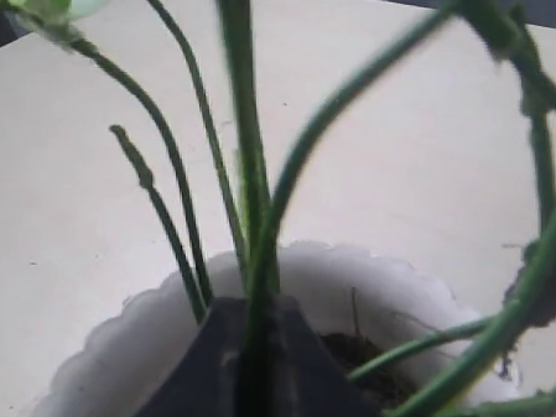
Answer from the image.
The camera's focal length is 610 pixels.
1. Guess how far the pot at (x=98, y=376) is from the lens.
16.4 cm
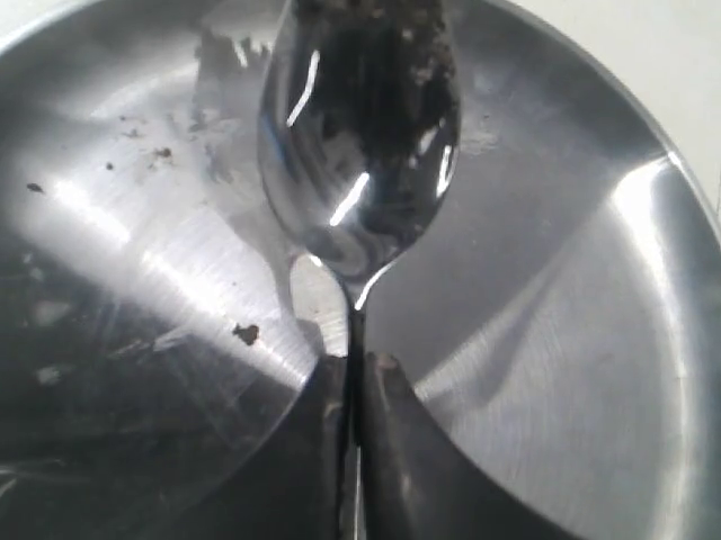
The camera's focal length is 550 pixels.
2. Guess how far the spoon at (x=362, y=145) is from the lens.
10.1 cm
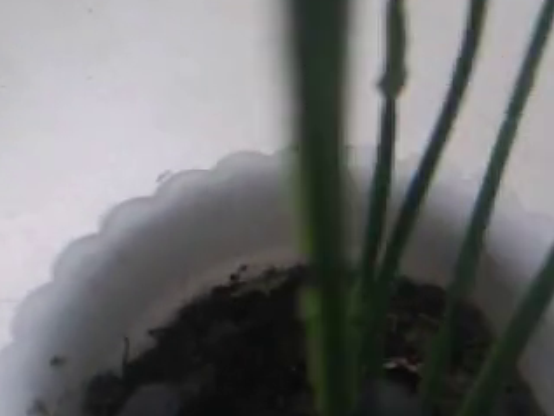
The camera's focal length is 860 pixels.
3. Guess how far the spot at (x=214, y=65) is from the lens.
32.6 cm
